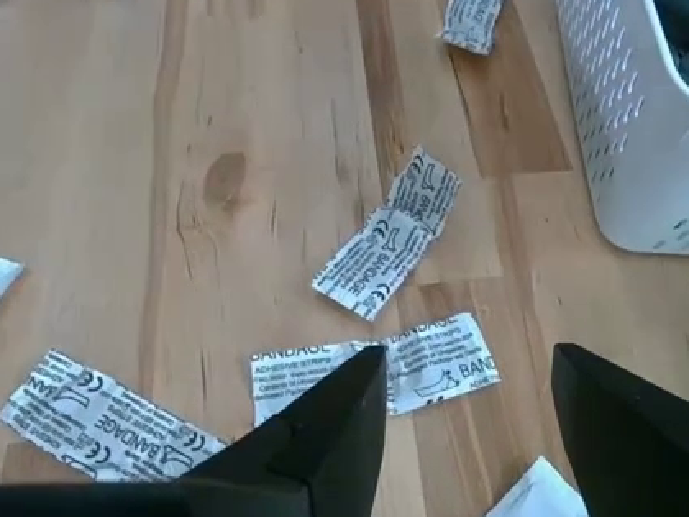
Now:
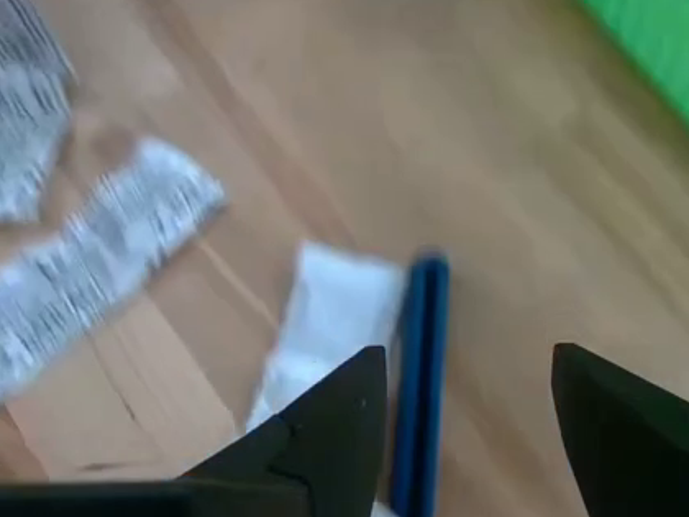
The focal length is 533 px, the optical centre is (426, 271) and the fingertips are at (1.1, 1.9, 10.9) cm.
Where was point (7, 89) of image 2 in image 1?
[394, 223]
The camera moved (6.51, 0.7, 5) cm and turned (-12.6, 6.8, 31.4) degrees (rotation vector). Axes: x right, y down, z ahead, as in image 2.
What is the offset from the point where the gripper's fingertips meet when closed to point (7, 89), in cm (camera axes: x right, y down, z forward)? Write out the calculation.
Match in image 1: (394, 223)
Lens distortion: small
Without the rotation = (394, 223) rotated by (12.6, -6.8, -31.4) degrees = (276, 148)
Disparity in x = 276 - 7 = 269 px
Pixels from centre = 276 - 426 = -150 px
Depth = (focal length × move right - pixels from centre × move ahead) / disparity = (533 × 6.51 - (-150) × 5) / 269 = (3469.83 - (-750)) / 269 = 4219.83 / 269 = 15.7 cm
Right of the camera ≈ -12.6 cm
Down from the camera ≈ -5.4 cm
From the fingertips = (right, down, depth) - fingertips = (-12.6, -5.4, 15.7) - (1.1, 1.9, 10.9) = (-13.7, -7.3, 4.8) cm
Would the fingertips close on that exact spot? no
